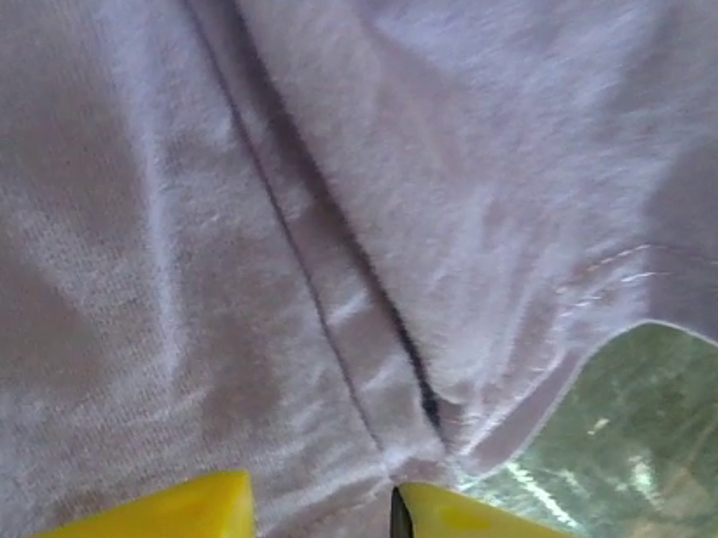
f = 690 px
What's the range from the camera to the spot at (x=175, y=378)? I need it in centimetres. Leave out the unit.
9.2
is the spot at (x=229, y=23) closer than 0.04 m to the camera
No.
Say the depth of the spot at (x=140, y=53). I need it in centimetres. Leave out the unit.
7.1
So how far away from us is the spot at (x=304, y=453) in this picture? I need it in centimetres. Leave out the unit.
11.3
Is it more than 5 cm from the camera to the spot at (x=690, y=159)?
Yes.
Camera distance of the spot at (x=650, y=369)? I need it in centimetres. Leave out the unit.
16.1
